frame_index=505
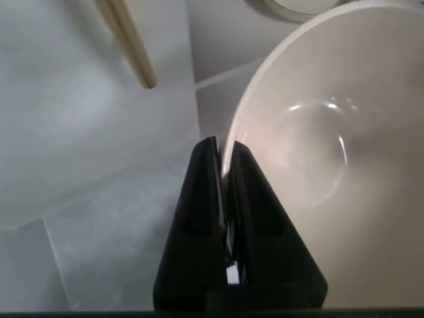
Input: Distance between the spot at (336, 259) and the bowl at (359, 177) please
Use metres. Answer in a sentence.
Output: Going straight from the spot at (336, 259) to the bowl at (359, 177) covers 0.049m.
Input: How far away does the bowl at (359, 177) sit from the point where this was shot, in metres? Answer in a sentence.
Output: From where the picture was taken, the bowl at (359, 177) is about 0.167m away.
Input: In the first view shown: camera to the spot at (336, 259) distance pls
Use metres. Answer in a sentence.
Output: The spot at (336, 259) is at a depth of 0.153m.
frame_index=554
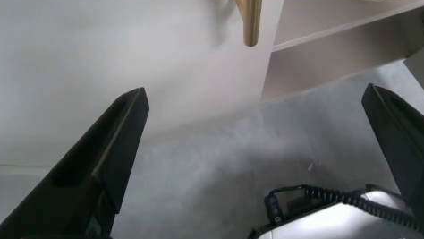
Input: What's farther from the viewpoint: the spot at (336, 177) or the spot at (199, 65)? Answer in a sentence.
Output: Given the spot at (336, 177) and the spot at (199, 65), the farther one from the lens is the spot at (336, 177).
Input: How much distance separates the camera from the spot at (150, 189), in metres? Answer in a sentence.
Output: By my estimate, the spot at (150, 189) is 0.760m from the camera.
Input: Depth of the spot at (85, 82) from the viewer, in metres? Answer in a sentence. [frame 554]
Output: The range from the camera to the spot at (85, 82) is 0.260m.
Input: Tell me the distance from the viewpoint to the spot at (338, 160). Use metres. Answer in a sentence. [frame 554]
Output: Along the camera's viewing axis, the spot at (338, 160) is 0.748m out.
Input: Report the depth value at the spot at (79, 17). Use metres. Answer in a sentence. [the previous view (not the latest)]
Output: The spot at (79, 17) sits 0.136m from the camera.
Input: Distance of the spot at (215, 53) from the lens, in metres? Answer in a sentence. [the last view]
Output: In camera coordinates, the spot at (215, 53) has a depth of 0.273m.
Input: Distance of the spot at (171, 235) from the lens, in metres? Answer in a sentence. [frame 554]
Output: The camera is separated from the spot at (171, 235) by 0.747m.
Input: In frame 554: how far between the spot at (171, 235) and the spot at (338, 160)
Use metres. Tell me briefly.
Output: Straight-line distance, the spot at (171, 235) to the spot at (338, 160): 0.469m.
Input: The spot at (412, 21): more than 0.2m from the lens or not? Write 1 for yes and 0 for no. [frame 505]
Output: 0
